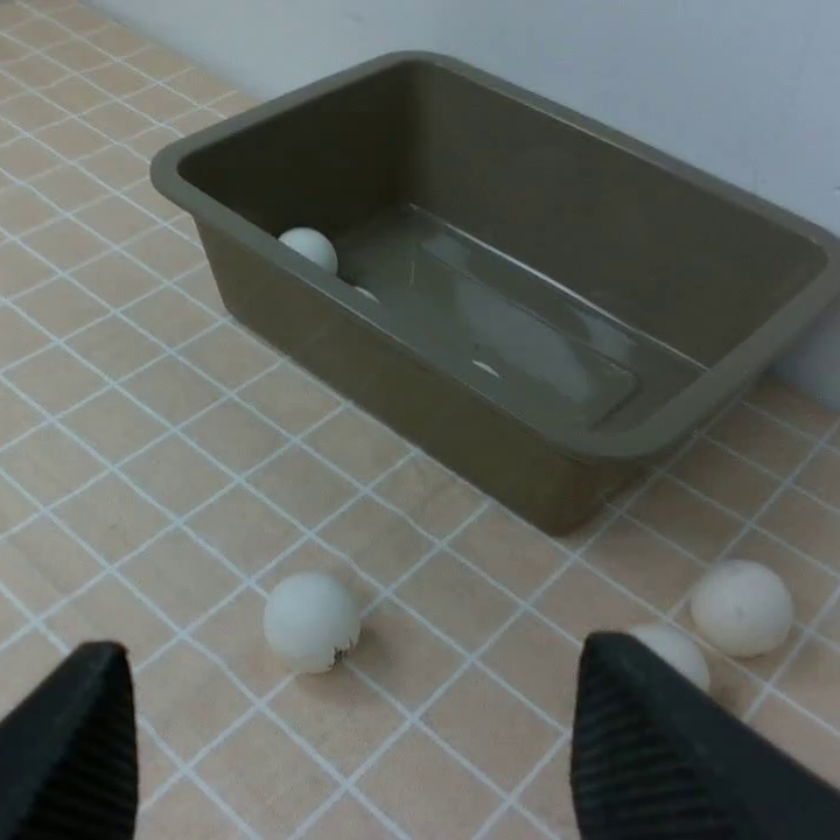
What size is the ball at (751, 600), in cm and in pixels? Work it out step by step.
Real size ≈ 3.9 cm
Edge pixels: (709, 643), (777, 575)
Size in pixels = √((777 - 709)² + (643 - 575)²) = 96 px
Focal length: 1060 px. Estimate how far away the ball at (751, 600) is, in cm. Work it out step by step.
Distance = focal length × real size / size in pixels = 1060 × 3.9 / 96 = 43.1 cm
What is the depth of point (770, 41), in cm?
50.9
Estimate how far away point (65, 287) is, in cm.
61.2
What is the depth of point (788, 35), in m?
0.501
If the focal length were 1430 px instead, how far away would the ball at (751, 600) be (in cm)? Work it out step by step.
Distance = focal length × real size / size in pixels = 1430 × 3.9 / 96 = 58.1 cm
